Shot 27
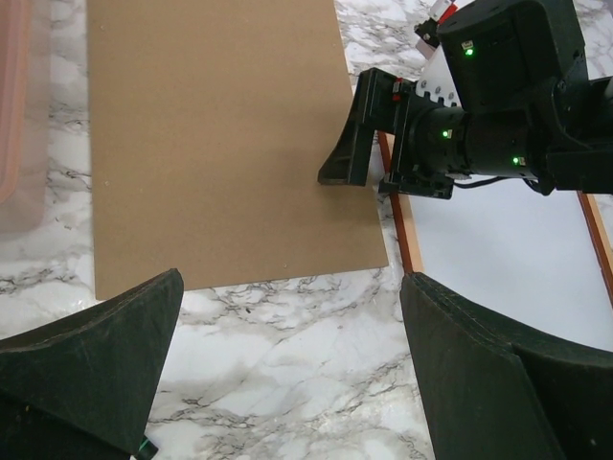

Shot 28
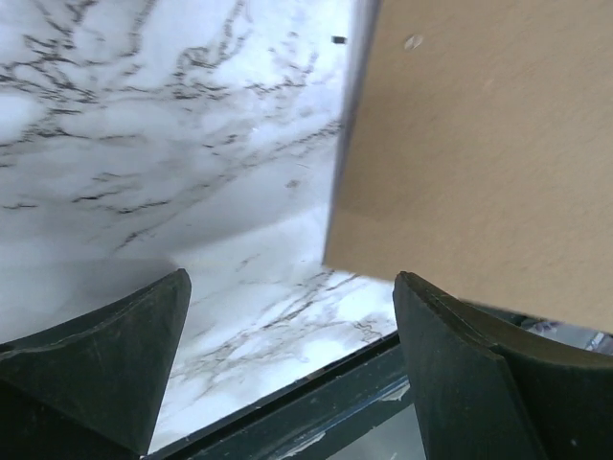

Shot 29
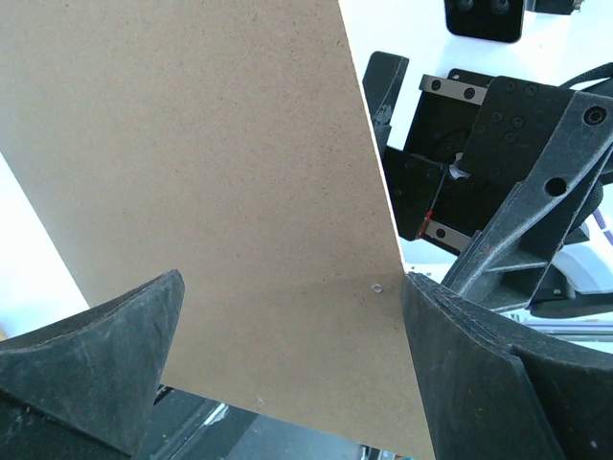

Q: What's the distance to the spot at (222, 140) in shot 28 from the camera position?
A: Roughly 13.3 cm
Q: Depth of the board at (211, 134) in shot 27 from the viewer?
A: Roughly 41.3 cm
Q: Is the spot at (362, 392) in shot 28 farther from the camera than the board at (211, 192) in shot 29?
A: Yep
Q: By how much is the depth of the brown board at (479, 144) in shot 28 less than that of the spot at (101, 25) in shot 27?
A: 25.8 cm
